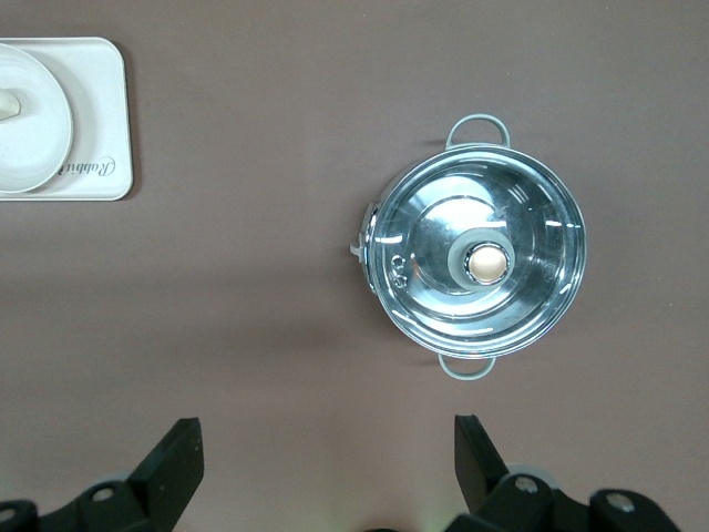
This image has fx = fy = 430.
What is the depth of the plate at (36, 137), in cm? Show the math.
Real size ≈ 17.8 cm
Edges: (36, 59), (36, 187)
Apparent size = 187 − 59 = 128 px
Depth = focal length × real size / apparent size = 430 × 17.8 / 128 = 59.8 cm
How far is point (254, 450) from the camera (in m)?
0.67
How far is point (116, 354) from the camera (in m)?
0.66
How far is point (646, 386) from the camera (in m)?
0.62
